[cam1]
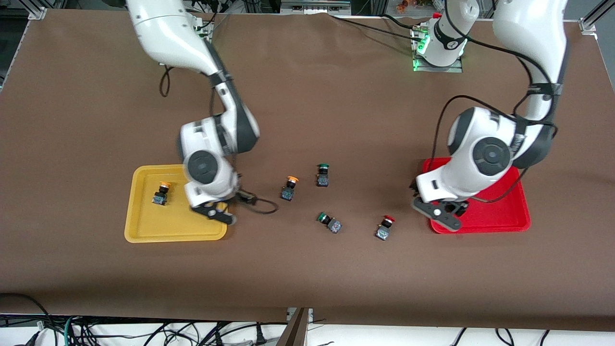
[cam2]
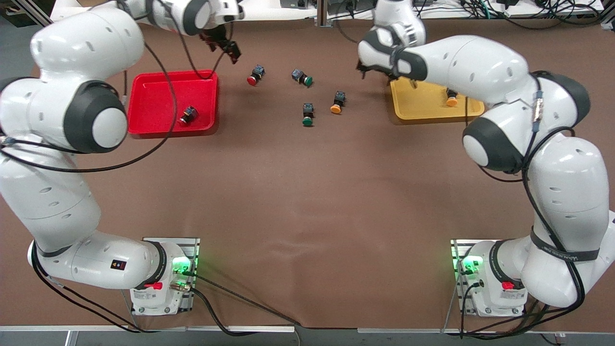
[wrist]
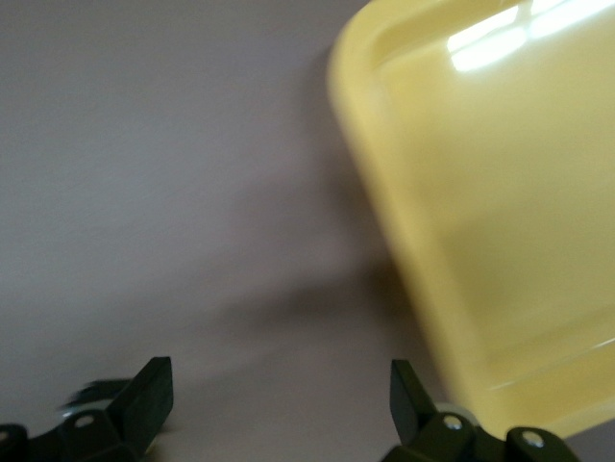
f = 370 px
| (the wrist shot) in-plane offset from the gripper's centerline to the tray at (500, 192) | 12.5 centimeters to the right; 7.6 centimeters up |
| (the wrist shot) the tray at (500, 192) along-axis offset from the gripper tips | 6.5 centimeters |
